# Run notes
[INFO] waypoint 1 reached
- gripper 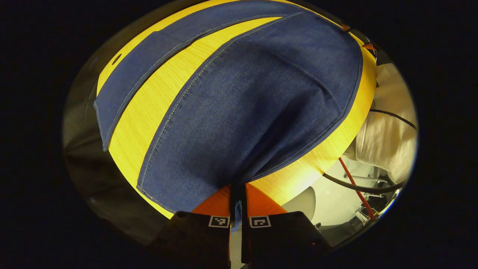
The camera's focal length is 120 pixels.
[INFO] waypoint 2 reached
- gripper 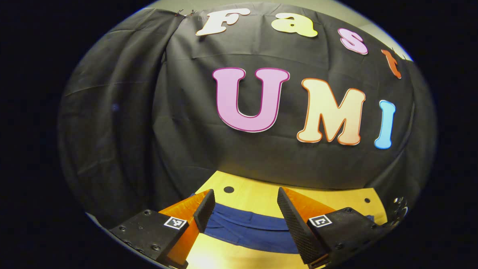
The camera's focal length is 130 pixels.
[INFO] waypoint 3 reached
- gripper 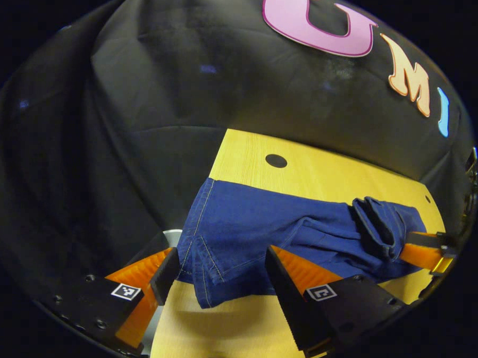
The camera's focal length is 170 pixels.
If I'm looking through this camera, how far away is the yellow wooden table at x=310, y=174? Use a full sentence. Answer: The camera is separated from the yellow wooden table at x=310, y=174 by 0.359 m.
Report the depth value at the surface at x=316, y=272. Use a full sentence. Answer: From the viewpoint of this photo, the surface at x=316, y=272 is 0.091 m away.
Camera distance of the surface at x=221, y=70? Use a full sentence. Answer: In camera coordinates, the surface at x=221, y=70 has a depth of 0.324 m.
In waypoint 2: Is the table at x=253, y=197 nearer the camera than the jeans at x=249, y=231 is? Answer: No.
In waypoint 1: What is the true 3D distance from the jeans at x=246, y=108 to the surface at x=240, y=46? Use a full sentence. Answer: The distance separating the jeans at x=246, y=108 and the surface at x=240, y=46 is roughly 0.100 m.
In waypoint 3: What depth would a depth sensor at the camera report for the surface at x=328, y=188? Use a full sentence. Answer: The photo places the surface at x=328, y=188 at a depth of 0.338 m.
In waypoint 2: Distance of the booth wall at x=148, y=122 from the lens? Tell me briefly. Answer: The booth wall at x=148, y=122 sits 0.617 m from the camera.
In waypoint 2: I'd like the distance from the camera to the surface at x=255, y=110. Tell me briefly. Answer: The scene depth at the surface at x=255, y=110 is 0.484 m.
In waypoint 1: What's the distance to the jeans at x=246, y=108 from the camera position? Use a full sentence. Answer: The estimated depth of the jeans at x=246, y=108 from the camera is 0.120 m.
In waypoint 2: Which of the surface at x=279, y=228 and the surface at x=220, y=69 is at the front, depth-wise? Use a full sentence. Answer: Comparing how far the surface at x=279, y=228 and the surface at x=220, y=69 are from the camera, the nearer is the surface at x=279, y=228.
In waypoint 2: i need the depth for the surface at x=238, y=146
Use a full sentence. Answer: Relative to the camera, the surface at x=238, y=146 sits at a depth of 0.571 m.
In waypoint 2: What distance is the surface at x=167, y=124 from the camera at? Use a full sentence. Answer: The camera sees the surface at x=167, y=124 at a depth of 0.662 m.
